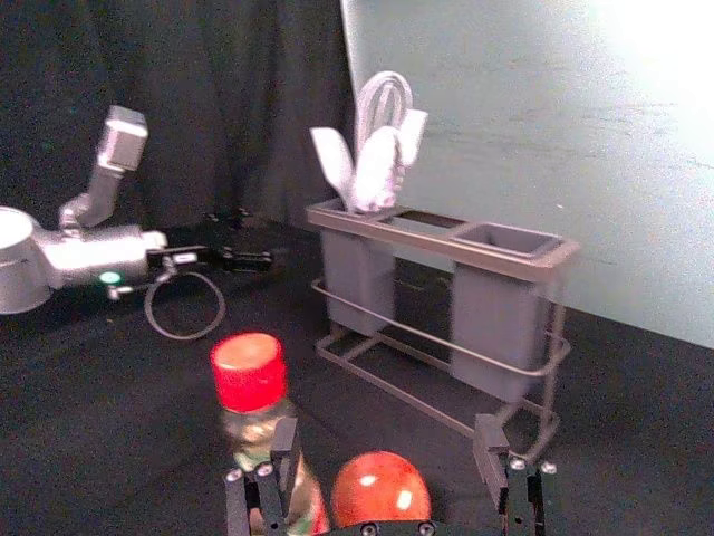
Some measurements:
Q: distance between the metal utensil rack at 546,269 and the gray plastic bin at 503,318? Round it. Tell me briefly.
roughly 5 centimetres
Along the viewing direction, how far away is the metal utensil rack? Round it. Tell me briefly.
Depth: 27 centimetres.
